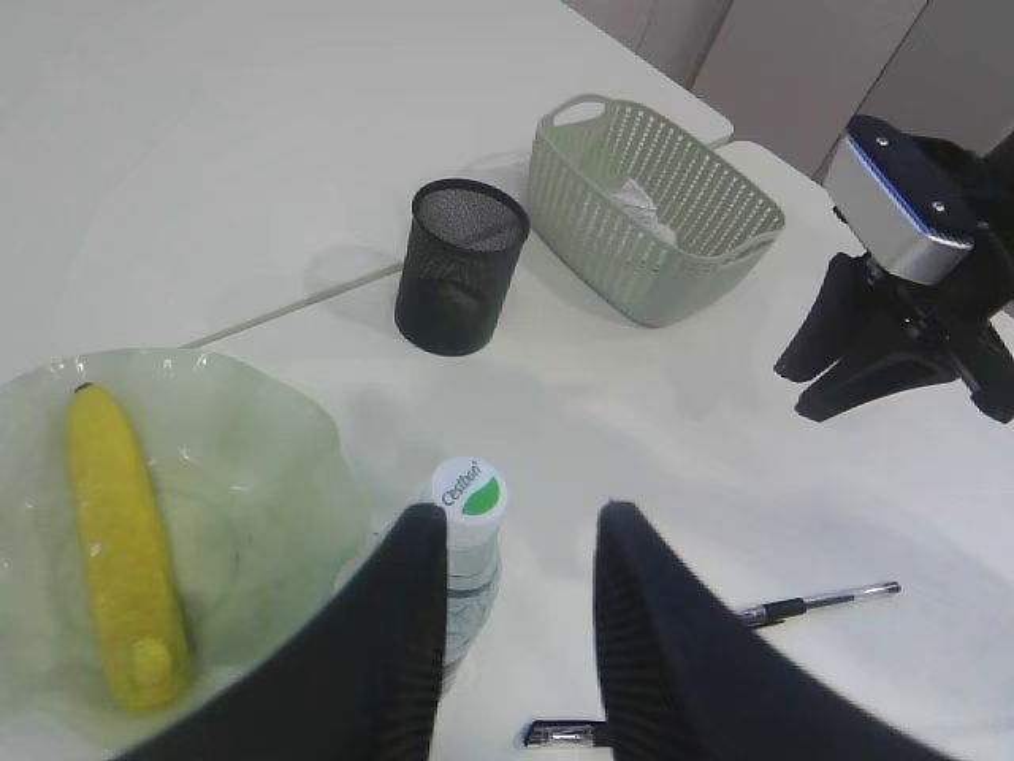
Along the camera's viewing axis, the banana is 38.2 cm out.
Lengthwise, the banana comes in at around 17.4 cm.
